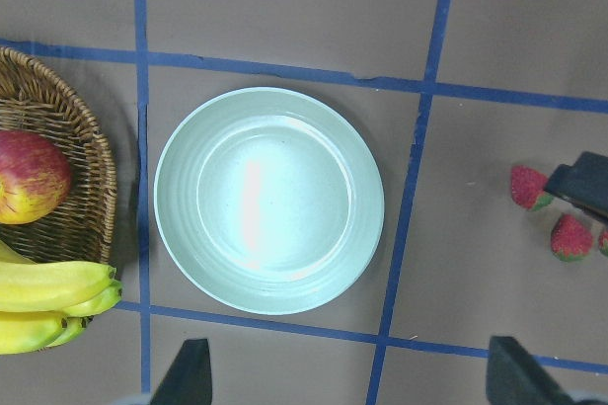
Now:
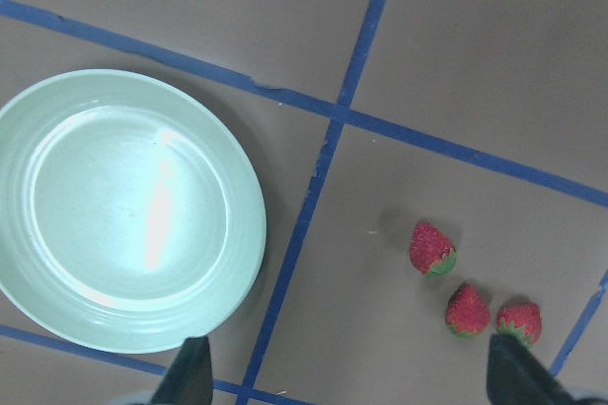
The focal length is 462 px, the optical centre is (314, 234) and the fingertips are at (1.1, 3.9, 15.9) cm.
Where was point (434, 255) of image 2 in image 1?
[537, 190]
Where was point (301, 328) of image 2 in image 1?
[422, 277]
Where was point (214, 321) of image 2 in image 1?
[349, 280]
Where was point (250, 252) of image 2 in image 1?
[371, 217]
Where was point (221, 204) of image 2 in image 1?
[342, 182]
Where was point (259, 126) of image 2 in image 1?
[363, 111]
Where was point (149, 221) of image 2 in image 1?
[286, 205]
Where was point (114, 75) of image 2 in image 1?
[246, 92]
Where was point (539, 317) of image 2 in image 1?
out of view
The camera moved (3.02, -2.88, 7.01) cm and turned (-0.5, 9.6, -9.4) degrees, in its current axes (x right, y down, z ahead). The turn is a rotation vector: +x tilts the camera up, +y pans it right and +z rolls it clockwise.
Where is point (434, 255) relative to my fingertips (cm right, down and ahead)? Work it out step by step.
Match in image 1: (537, 190)
Lens distortion: small
With the camera's turn undone = (537, 190) rotated by (0.5, -9.6, 9.4) degrees = (452, 217)
Shift in y = 217 - 255 = -38 px
Pixels from centre = 217 - 234 = -17 px
Depth = (focal length * move down - pixels from centre * move ahead) / shift = (462 * (-2.88) - (-17) * 7.01) / (-38) = (-1330.56 - (-119.17)) / (-38) = -1211.39 / (-38) = 31.9 cm
Right of the camera = (x - centre x) * depth / focal length = (434 - 314) * 31.9 / 462 = 8.3 cm
Down from the camera = (y - centre y) * depth / focal length = (255 - 234) * 31.9 / 462 = 1.4 cm
Offset = (right, down, depth) - fingertips = (8.3, 1.4, 31.9) - (1.1, 3.9, 15.9) = (7.2, -2.5, 16.0) cm
Between the fingers? no
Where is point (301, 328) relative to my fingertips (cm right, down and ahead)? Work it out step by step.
Match in image 1: (422, 277)
Lens distortion: small
With the camera's turn undone = (422, 277) rotated by (0.5, -9.6, 9.4) degrees = (335, 282)
Shift in y = 282 - 328 = -46 px
Pixels from centre = 282 - 234 = 48 px
Depth = (focal length * move down - pixels from centre * move ahead) / shift = (462 * (-2.88) - 48 * 7.01) / (-46) = (-1330.56 - 336.48) / (-46) = -1667.04 / (-46) = 36.2 cm
Right of the camera = (x - centre x) * depth / focal length = (301 - 314) * 36.2 / 462 = -1.0 cm
Down from the camera = (y - centre y) * depth / focal length = (328 - 234) * 36.2 / 462 = 7.4 cm
Offset = (right, down, depth) - fingertips = (-1.0, 7.4, 36.2) - (1.1, 3.9, 15.9) = (-2.1, 3.5, 20.3) cm
Between the fingers? no
